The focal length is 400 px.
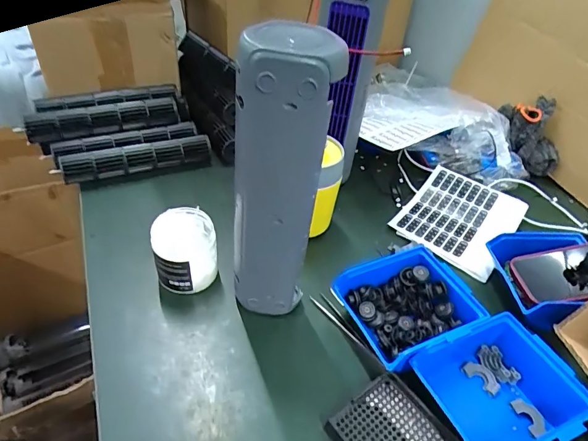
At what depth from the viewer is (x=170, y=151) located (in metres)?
0.68

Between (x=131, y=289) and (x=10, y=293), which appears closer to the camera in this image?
(x=131, y=289)

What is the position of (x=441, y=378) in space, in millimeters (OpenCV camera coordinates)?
(161, 173, 443)

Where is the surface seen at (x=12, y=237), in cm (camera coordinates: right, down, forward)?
(-71.8, 4.3, 103.3)

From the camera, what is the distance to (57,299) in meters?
1.16

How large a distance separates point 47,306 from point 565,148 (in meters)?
1.32

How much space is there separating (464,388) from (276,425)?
0.21 meters

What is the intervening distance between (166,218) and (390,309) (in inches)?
11.64

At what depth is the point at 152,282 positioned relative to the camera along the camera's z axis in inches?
20.65

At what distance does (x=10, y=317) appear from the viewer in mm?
1121

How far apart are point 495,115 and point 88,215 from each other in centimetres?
66.6

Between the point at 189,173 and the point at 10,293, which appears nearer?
the point at 189,173

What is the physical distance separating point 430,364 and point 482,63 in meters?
0.82

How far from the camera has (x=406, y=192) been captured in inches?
27.76

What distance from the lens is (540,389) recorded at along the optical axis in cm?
44.0

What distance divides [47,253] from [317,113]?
1.05 meters

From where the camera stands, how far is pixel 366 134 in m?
0.69

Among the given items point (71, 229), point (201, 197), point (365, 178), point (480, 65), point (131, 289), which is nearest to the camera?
point (131, 289)

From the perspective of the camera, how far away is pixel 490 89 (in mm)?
1041

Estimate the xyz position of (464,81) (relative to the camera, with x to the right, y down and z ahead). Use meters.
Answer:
(0.437, -0.355, 1.035)

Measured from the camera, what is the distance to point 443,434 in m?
0.40

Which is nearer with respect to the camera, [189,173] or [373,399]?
[373,399]

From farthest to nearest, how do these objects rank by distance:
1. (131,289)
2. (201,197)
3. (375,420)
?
(201,197) → (131,289) → (375,420)
